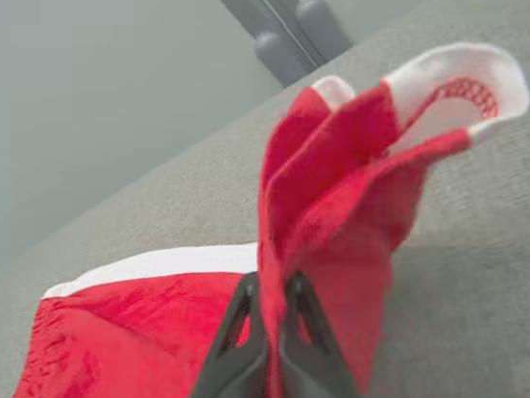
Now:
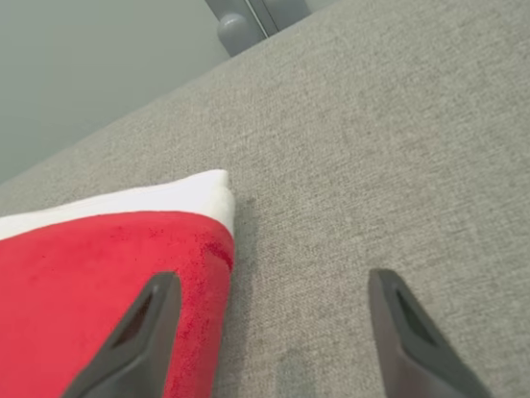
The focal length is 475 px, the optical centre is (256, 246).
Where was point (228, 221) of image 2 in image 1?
[247, 269]
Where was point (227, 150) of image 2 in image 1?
[251, 204]
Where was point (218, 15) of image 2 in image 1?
[253, 34]
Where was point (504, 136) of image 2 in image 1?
[425, 210]
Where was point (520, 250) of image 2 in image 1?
[422, 293]
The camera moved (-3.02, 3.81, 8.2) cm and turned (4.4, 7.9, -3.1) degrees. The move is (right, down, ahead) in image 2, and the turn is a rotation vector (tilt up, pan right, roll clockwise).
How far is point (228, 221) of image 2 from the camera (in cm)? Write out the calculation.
Same point in image 1: (247, 269)
Lens distortion: small
Corrected for the turn = (247, 269) rotated by (-4.4, -7.9, 3.1) degrees = (178, 304)
Parallax in y = 304 - 221 = 83 px
Pixels from centre = 304 - 246 = 58 px
Depth = (focal length * move down - pixels from centre * move ahead) / parallax = (475 * 3.81 - 58 * 8.2) / 83 = (1809.75 - 475.6) / 83 = 1334.15 / 83 = 16.1 cm
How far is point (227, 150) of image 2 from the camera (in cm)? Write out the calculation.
Same point in image 1: (251, 204)
Lens distortion: small
Corrected for the turn = (251, 204) rotated by (-4.4, -7.9, 3.1) degrees = (186, 238)
Parallax in y = 238 - 150 = 88 px
Pixels from centre = 238 - 246 = -8 px
Depth = (focal length * move down - pixels from centre * move ahead) / parallax = (475 * 3.81 - (-8) * 8.2) / 88 = (1809.75 - (-65.6)) / 88 = 1875.35 / 88 = 21.3 cm
